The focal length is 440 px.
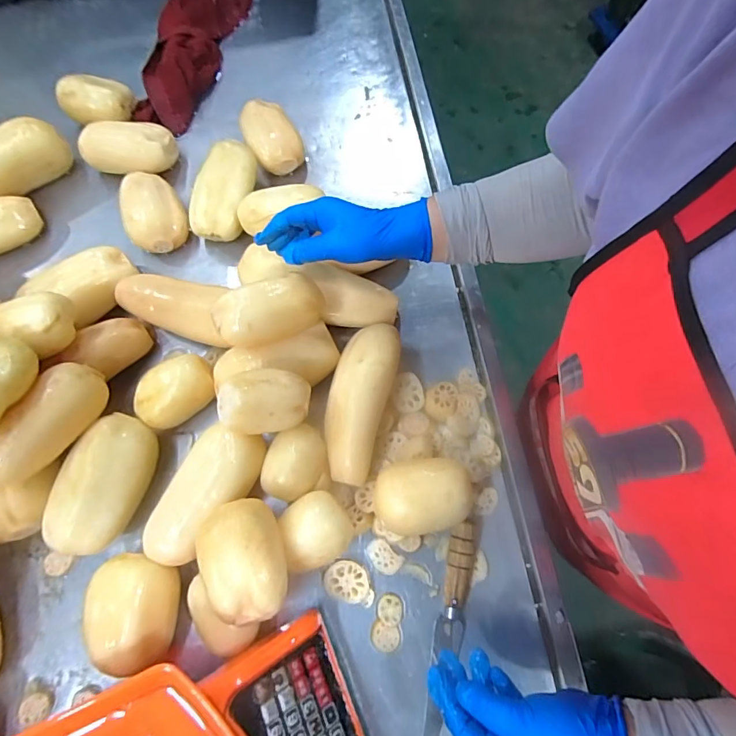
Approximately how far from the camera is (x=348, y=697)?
430 millimetres

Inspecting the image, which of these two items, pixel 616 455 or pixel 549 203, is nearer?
pixel 616 455

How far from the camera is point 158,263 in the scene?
611 mm

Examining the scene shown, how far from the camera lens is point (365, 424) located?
47.0 centimetres

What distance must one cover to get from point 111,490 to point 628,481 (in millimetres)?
466

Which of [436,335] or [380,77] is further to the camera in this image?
[380,77]

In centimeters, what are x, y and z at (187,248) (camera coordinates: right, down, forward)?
(-24.4, -16.6, 61.6)

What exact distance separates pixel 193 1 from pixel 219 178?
381 millimetres

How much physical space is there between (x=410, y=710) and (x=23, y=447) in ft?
1.478

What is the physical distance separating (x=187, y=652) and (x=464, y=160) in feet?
5.520

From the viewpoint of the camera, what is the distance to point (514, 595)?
45.7 centimetres

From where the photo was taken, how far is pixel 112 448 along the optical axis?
0.478 metres

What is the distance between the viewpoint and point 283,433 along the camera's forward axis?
1.539ft

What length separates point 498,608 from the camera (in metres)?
0.456

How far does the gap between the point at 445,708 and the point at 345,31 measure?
915 mm

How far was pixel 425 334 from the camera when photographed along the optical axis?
561 mm

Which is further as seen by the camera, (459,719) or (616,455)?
(459,719)

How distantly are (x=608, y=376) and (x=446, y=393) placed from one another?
0.278 meters

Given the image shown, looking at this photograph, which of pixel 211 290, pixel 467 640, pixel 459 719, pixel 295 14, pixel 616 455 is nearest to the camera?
pixel 616 455

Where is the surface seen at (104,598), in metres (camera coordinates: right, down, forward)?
(-0.242, 0.213, 0.432)

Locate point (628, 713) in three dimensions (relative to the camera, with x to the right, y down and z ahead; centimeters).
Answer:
(18.9, 24.9, 31.5)

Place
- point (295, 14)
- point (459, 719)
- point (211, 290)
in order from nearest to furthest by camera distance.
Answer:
point (459, 719) < point (211, 290) < point (295, 14)

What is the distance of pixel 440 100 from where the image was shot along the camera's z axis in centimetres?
176.9
